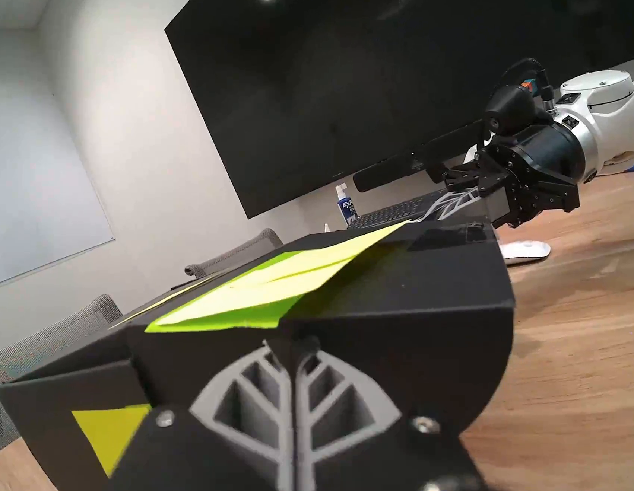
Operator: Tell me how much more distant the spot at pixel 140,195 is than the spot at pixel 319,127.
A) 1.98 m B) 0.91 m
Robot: B
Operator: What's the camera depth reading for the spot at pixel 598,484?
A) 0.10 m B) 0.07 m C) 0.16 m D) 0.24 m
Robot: C
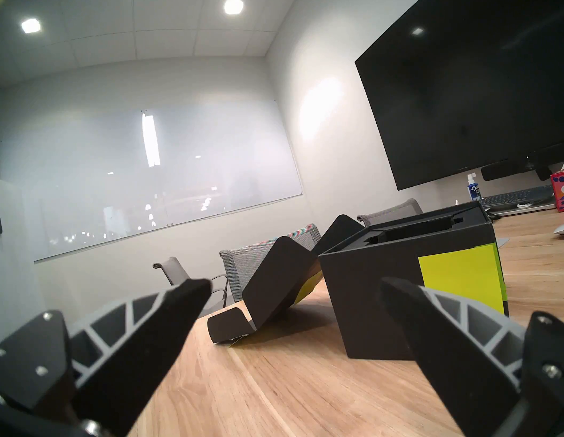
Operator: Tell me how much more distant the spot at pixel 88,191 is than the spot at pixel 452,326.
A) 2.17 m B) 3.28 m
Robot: A
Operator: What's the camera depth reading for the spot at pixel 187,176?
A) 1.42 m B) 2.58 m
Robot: B
